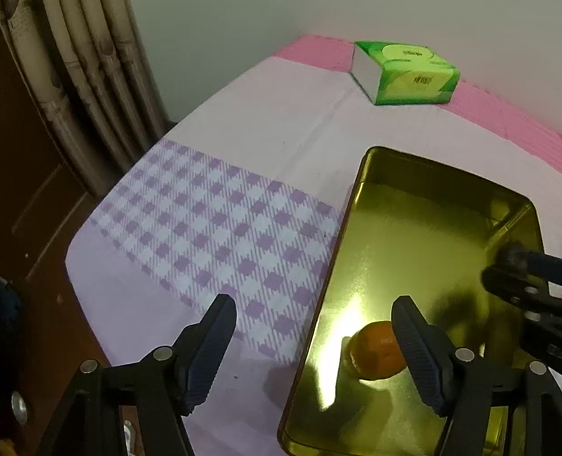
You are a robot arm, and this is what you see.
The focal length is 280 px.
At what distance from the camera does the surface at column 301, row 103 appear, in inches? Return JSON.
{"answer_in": 12.9}
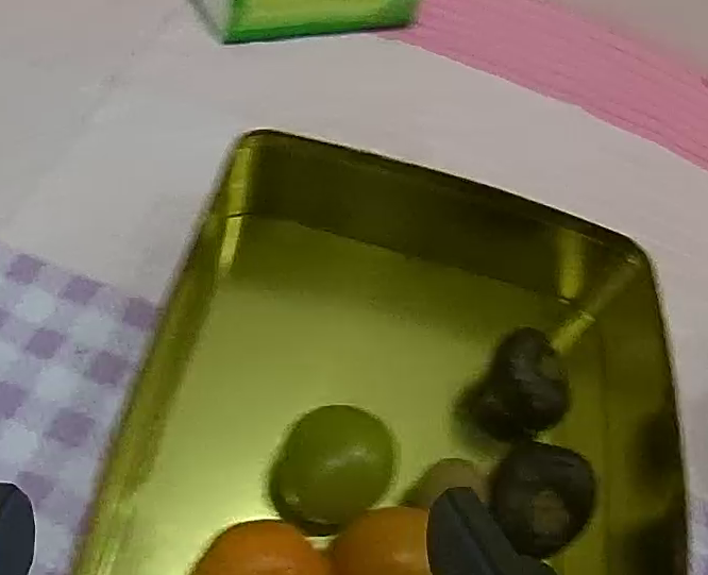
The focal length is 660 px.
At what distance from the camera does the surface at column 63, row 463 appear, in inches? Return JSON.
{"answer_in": 7.6}
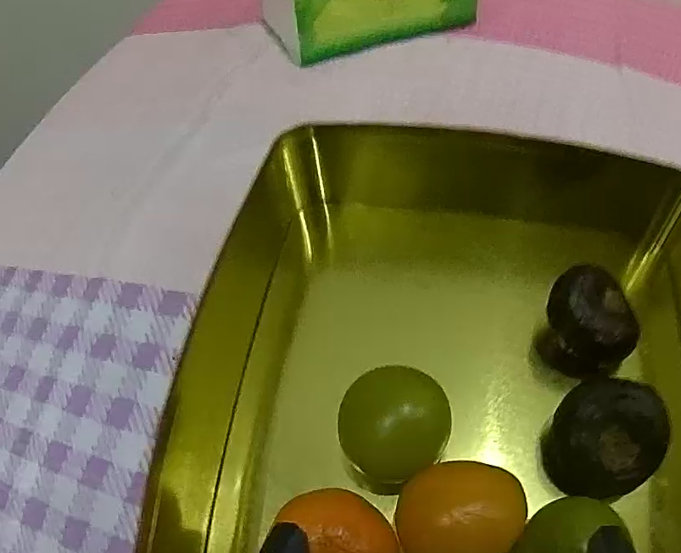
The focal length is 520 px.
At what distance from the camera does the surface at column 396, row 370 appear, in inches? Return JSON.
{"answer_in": 6.2}
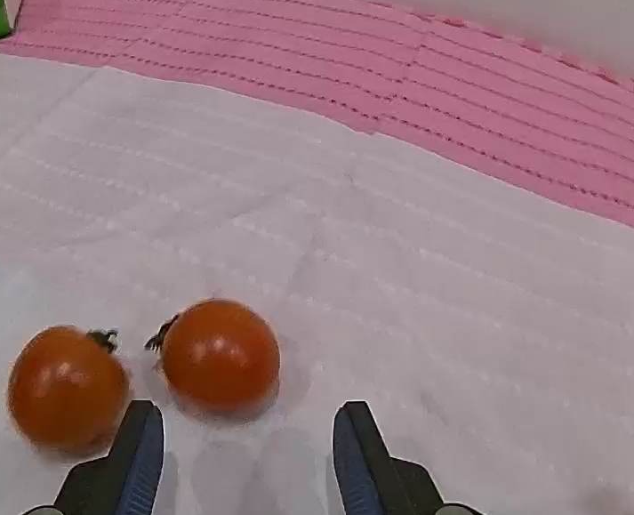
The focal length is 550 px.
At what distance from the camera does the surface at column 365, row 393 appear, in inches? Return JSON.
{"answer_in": 6.1}
